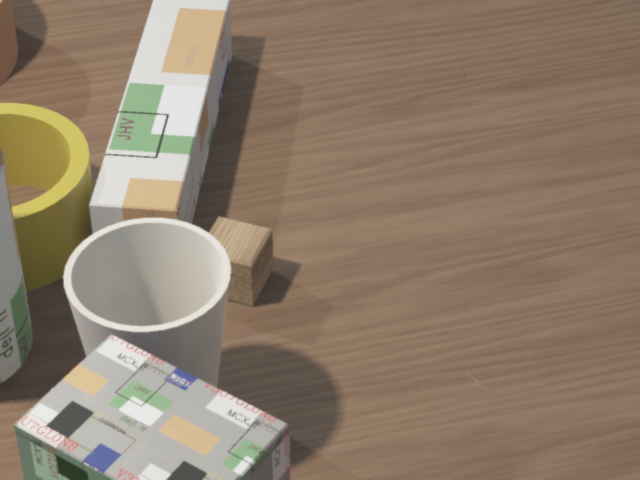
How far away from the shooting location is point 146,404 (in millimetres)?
646

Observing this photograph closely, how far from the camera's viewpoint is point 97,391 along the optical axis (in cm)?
65.1

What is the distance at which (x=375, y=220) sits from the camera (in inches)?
34.13

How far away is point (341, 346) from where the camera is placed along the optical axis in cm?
79.9

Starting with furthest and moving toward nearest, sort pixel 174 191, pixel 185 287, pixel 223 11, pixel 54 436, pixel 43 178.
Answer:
pixel 223 11
pixel 43 178
pixel 174 191
pixel 185 287
pixel 54 436

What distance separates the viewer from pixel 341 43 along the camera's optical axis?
3.231 ft

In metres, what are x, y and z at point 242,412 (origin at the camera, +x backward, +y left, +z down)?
(-0.643, 0.030, 0.067)

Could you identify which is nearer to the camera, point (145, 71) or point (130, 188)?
point (130, 188)

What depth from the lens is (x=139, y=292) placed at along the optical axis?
0.755 m

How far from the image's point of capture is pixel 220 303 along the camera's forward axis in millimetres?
702

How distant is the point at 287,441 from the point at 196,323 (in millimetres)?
75

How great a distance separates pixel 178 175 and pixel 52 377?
0.121m

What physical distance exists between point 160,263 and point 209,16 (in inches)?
9.15

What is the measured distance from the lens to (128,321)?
76.1cm

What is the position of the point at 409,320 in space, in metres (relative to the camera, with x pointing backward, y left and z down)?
(-0.812, -0.044, 0.039)

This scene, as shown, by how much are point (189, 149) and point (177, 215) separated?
0.150 ft

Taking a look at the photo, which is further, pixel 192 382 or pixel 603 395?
pixel 603 395

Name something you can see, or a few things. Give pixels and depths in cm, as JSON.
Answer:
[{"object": "cup", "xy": [153, 292], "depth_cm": 75.6}]
